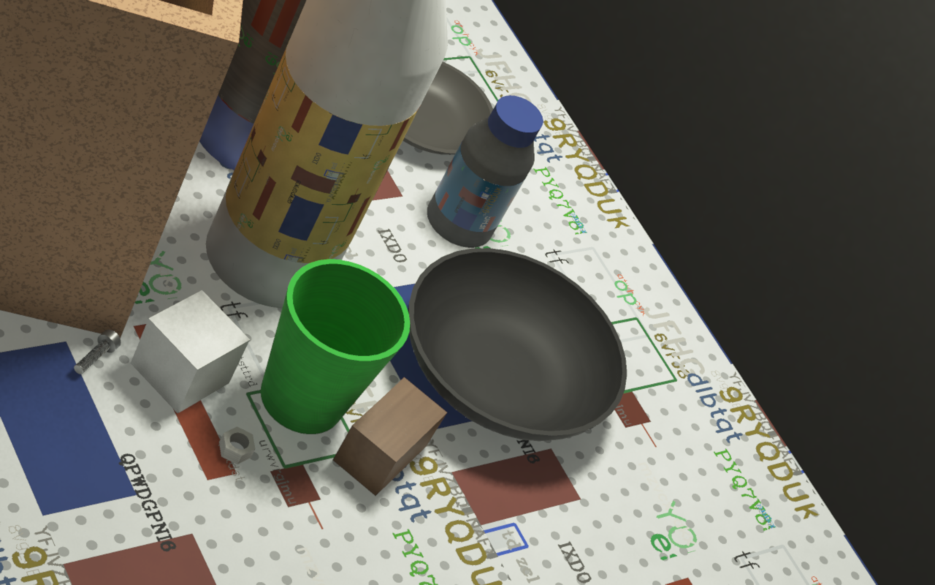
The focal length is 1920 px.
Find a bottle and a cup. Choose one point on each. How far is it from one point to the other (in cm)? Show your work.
Bottle: at (486, 173), depth ≈ 112.8 cm
Cup: at (342, 322), depth ≈ 103.5 cm
Offset in the image plane ≈ 11.6 cm
Depth offset = 112.8 − 103.5 = 9.3 cm
Straight-line distance = √(offset in the image plane² + depth offset²) = √(11.6² + 9.3²) = 14.9 cm
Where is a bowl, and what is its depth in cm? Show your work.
Location: (516, 344)
Edge pixels: (412, 288), (618, 403)
Size in pixels = √((618 − 412)² + (403 − 288)²) = 236 px
Real size ≈ 13.4 cm
Distance = focal length × real size / size in pixels = 1920 × 13.4 / 236 = 109.0 cm
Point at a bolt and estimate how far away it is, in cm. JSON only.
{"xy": [103, 346], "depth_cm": 100.7}
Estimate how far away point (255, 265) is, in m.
1.059
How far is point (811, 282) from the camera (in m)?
1.478
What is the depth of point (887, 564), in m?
1.455
